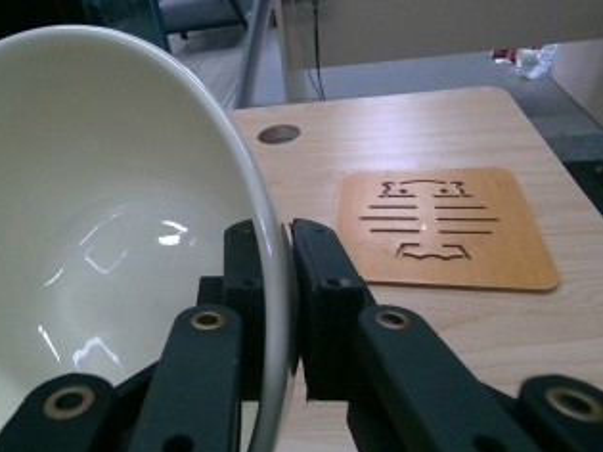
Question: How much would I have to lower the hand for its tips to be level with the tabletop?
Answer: 138mm.

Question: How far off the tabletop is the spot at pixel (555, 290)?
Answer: 0mm.

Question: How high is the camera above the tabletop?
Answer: 212mm.

